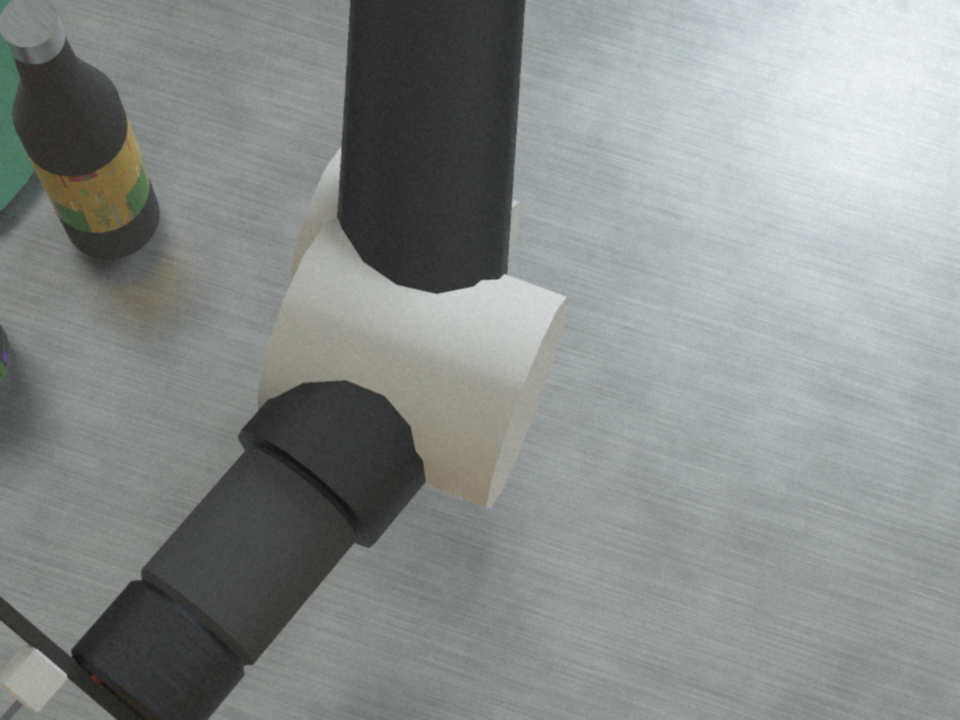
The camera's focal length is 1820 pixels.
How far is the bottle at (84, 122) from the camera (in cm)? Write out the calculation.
True size ≈ 5.8 cm
Edges: (23, 145), (123, 108)
Size in the image = √((123 − 23)² + (145 − 108)²) = 107 px
Distance from the camera = focal length × true size / size in the image = 1820 × 5.8 / 107 = 98.7 cm
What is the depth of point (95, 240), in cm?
110.2
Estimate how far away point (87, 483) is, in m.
1.077
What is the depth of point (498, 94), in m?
0.718
